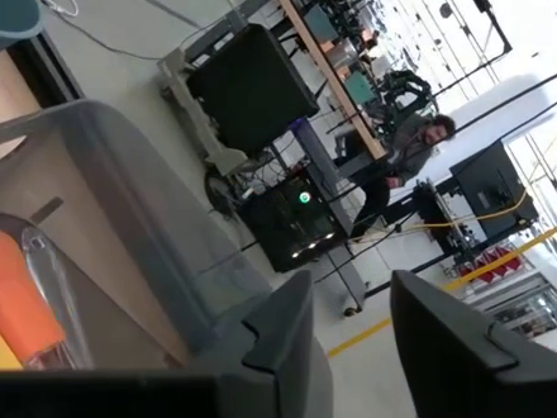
Between the spot at (272, 126) and the orange spatula located at (3, 297), the object deeper in the scene is the spot at (272, 126).
The spot at (139, 383) is at a depth of 0.04m.
Comparing how far the spot at (475, 23) and the spot at (290, 246) are from the camera, the nearer is the spot at (290, 246).
